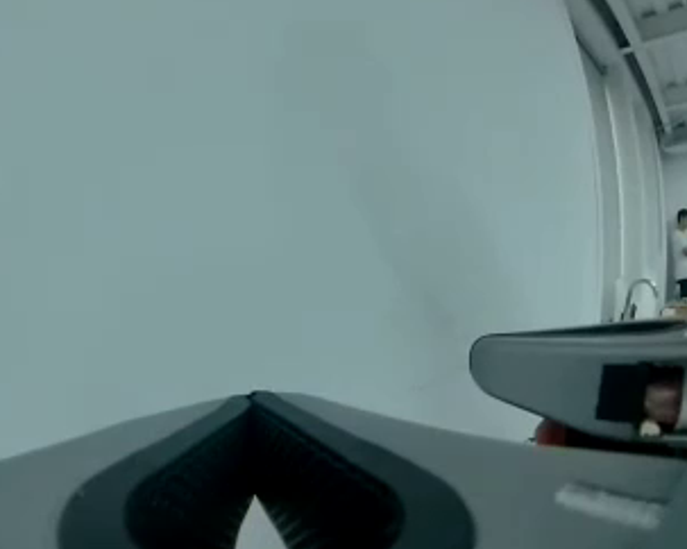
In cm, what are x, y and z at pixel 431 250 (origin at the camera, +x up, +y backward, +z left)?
(3.6, -56.3, -14.1)

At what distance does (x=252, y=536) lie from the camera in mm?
403

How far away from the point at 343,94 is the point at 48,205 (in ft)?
1.272

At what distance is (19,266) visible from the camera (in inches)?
8.60

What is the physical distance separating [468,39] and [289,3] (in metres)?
0.441

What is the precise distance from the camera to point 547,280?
876mm

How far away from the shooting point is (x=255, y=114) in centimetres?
35.7

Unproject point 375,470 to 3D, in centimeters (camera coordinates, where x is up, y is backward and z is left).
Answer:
(-4.0, -6.9, -0.8)

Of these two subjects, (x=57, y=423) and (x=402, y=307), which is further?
(x=402, y=307)

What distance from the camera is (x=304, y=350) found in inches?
16.71

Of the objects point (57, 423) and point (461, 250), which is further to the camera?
point (461, 250)

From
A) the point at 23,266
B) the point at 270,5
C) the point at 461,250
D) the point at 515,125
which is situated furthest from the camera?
the point at 515,125

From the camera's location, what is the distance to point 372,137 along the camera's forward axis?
47.2 cm

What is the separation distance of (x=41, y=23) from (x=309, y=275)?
0.415m

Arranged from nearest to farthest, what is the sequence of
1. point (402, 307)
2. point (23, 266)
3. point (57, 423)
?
1. point (23, 266)
2. point (57, 423)
3. point (402, 307)

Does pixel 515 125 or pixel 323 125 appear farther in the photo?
pixel 515 125

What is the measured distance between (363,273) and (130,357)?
1.012 feet

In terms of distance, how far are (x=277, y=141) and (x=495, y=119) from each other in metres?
0.532

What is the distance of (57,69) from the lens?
0.217 metres

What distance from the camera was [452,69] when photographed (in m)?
0.595

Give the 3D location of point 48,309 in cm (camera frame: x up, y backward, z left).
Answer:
(-4.1, -23.9, 26.4)

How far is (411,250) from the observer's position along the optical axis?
53.3cm

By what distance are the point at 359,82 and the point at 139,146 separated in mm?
321
